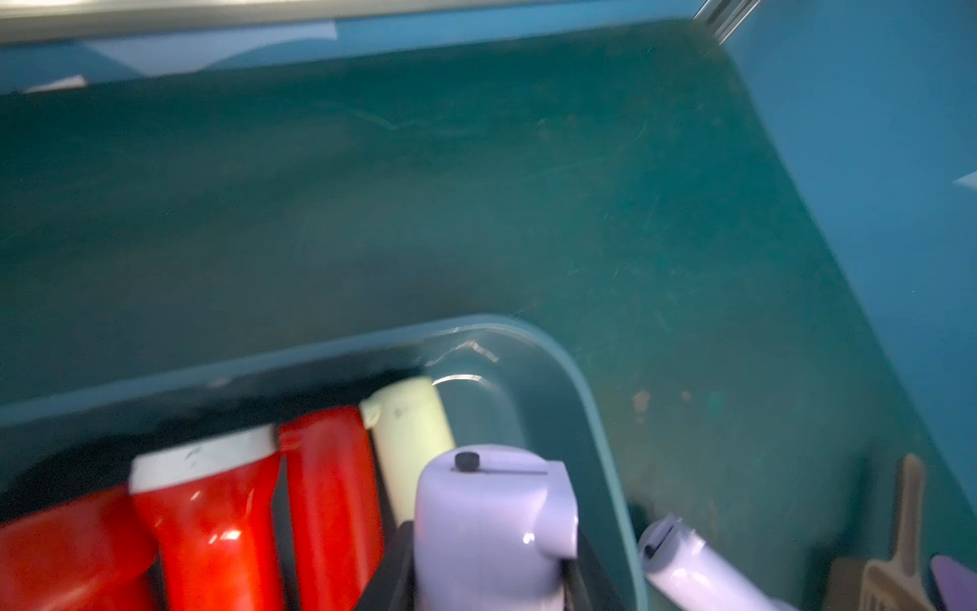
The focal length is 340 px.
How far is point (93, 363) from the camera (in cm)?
15.3
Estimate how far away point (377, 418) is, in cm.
15.9
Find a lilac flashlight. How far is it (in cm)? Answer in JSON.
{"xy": [492, 528], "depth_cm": 7.0}
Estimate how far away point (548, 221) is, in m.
0.241
